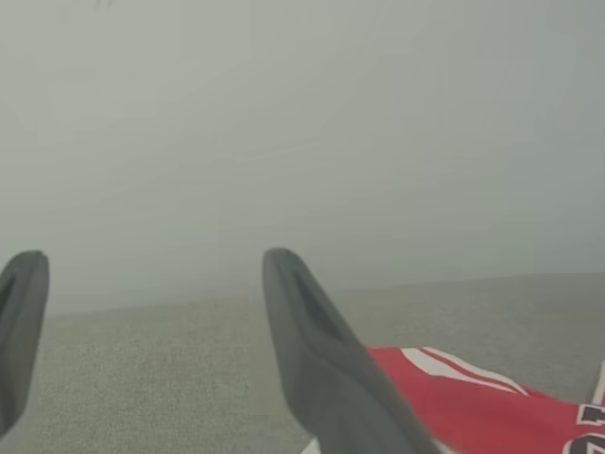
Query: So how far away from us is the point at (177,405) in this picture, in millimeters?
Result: 328
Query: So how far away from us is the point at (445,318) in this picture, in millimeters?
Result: 445
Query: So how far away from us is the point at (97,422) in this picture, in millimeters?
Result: 308
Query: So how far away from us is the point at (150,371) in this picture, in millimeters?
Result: 361
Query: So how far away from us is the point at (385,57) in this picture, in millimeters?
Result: 610
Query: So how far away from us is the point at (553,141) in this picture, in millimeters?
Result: 700
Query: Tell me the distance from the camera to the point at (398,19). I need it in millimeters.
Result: 598
